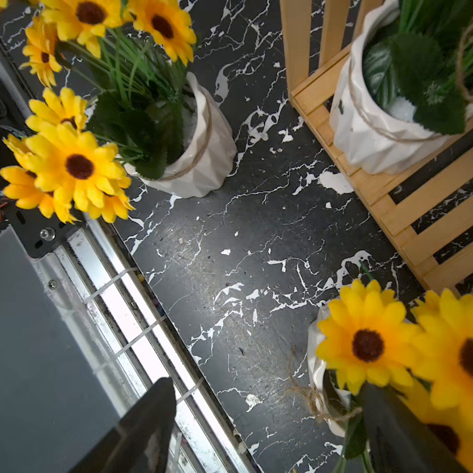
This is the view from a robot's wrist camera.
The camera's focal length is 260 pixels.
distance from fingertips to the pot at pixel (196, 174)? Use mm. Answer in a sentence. Measured from the fingertips, the pot at pixel (196, 174) is 166 millimeters away.
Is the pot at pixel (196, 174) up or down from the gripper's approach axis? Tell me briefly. Move up.
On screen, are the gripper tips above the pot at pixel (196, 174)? No.
